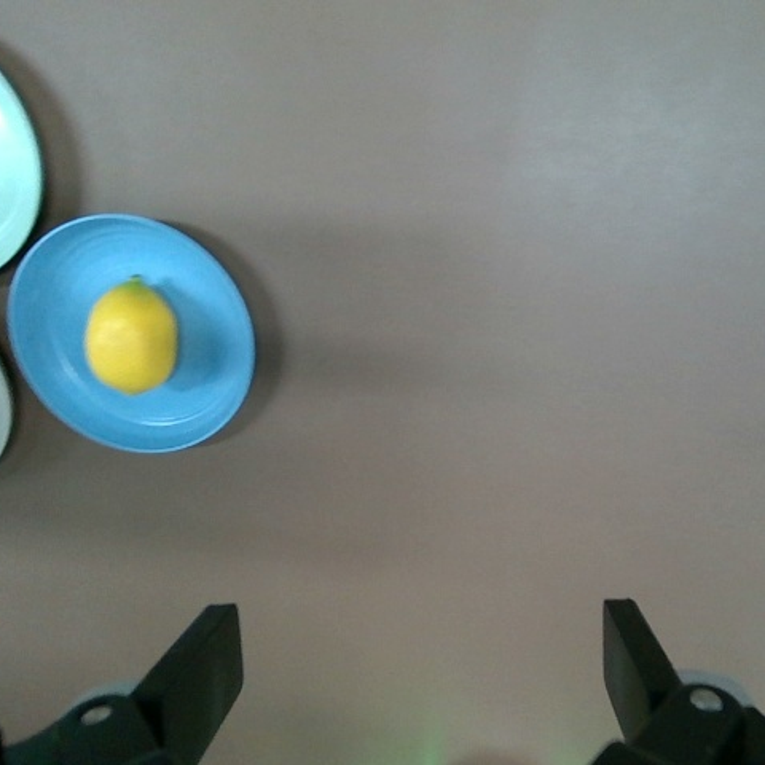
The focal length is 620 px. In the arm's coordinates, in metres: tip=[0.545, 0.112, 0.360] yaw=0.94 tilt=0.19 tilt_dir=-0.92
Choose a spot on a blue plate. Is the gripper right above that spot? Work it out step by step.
Blue plate: pixel (211, 400)
Going straight down, the gripper lands at: (470, 327)
Offset right in the picture ≈ -0.220 m
Offset up in the picture ≈ -0.058 m
Picture right, in the arm's axes = (cos(yaw), sin(yaw)) = (cos(0.94), sin(0.94)) = (0.590, 0.808)
Picture up, in the arm's axes = (-sin(yaw), cos(yaw)) = (-0.808, 0.590)
Move = offset right * picture right + offset up * picture up = -0.220 * (0.590, 0.808) + (-0.058) * (-0.808, 0.590) = (-0.083, -0.212) m
New position = tip + move = (0.545, 0.112) + (-0.083, -0.212) = (0.462, -0.100) m
Distance to move = sqrt((-0.083)^2 + (-0.212)^2) = 0.228 m
Lined up (within 0.02 m)? 0.228 >= 0.02, so no
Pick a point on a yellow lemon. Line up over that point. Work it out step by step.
Yellow lemon: pixel (129, 335)
Going straight down, the gripper lands at: (470, 327)
Offset right in the picture ≈ -0.251 m
Offset up in the picture ≈ 0.010 m
Picture right, in the arm's axes = (cos(yaw), sin(yaw)) = (cos(0.94), sin(0.94)) = (0.590, 0.808)
Picture up, in the arm's axes = (-sin(yaw), cos(yaw)) = (-0.808, 0.590)
Move = offset right * picture right + offset up * picture up = -0.251 * (0.590, 0.808) + 0.010 * (-0.808, 0.590) = (-0.156, -0.197) m
New position = tip + move = (0.545, 0.112) + (-0.156, -0.197) = (0.389, -0.085) m
Distance to move = sqrt((-0.156)^2 + (-0.197)^2) = 0.251 m
Lined up already (within 0.02 m)? 0.251 >= 0.02, so no
